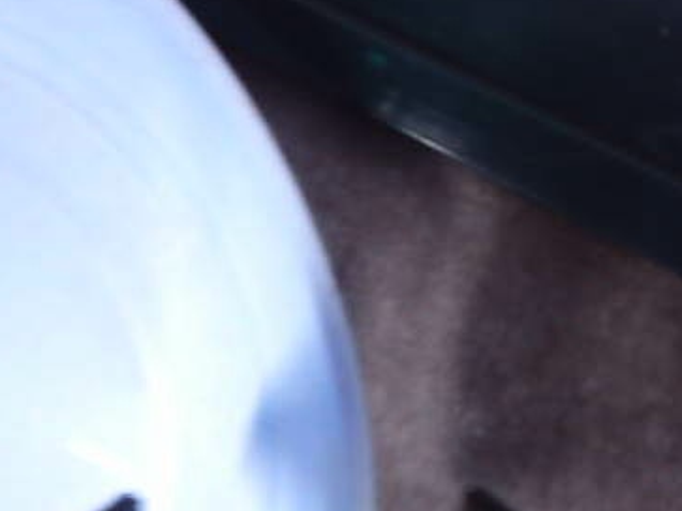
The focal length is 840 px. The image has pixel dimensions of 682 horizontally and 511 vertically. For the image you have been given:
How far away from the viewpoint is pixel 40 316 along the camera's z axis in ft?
0.487

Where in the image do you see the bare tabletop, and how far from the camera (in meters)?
(525,414), 0.126 meters

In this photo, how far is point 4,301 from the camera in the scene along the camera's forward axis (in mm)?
150

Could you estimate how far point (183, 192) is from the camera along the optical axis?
0.137 meters

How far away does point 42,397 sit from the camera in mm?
150

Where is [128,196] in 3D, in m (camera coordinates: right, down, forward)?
(-0.035, -0.010, 0.140)

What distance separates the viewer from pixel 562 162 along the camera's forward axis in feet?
0.389

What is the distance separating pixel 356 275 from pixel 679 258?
0.046 m

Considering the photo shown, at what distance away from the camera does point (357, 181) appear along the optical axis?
0.131 m

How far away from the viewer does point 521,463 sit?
0.127 meters

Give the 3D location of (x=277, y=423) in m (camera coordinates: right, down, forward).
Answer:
(-0.010, 0.027, 0.136)

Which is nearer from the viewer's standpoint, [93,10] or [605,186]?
[605,186]

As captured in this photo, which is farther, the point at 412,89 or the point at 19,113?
the point at 19,113

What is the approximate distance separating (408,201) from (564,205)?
0.074 ft

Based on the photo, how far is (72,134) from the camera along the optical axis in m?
0.142

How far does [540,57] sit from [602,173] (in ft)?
0.058

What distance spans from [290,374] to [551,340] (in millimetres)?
40
